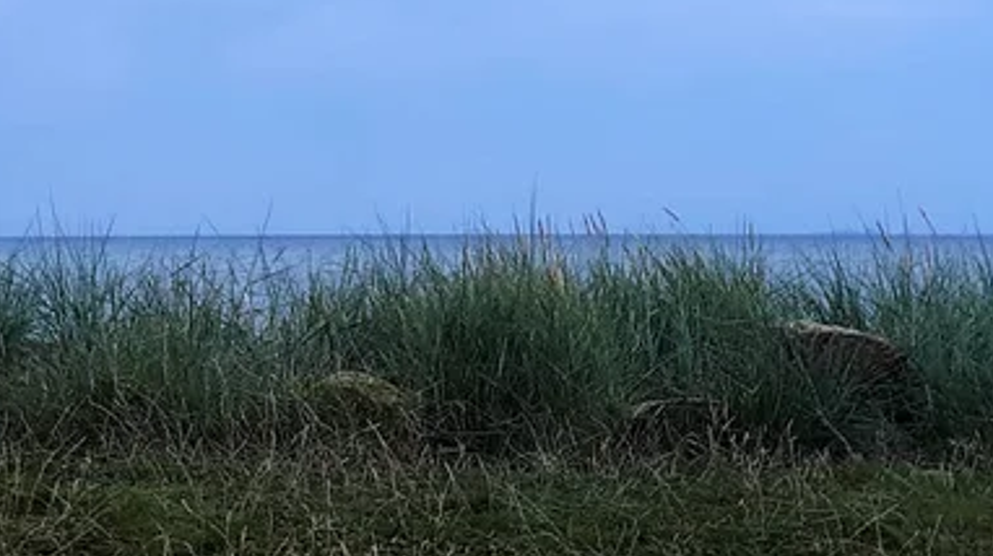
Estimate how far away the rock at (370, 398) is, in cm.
687.1
